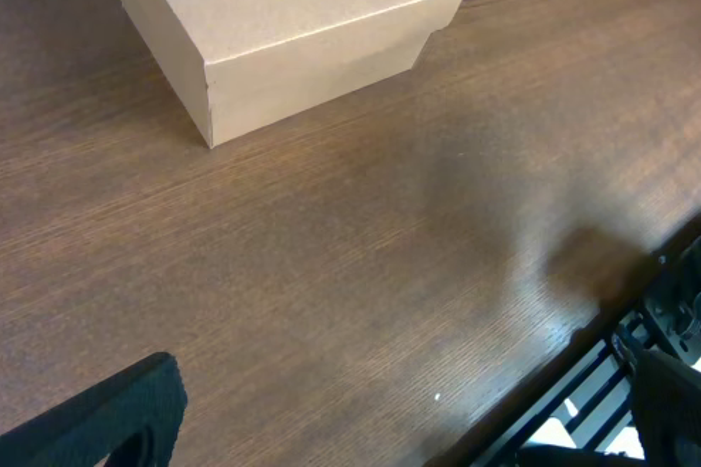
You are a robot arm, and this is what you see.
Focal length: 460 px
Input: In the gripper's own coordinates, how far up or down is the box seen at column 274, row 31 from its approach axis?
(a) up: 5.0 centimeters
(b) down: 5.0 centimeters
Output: a
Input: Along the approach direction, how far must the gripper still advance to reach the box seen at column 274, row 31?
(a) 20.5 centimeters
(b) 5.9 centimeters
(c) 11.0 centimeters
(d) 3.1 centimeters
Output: a
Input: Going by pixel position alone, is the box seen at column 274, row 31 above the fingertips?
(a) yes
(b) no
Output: a
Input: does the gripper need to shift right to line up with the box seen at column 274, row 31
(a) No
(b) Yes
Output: a
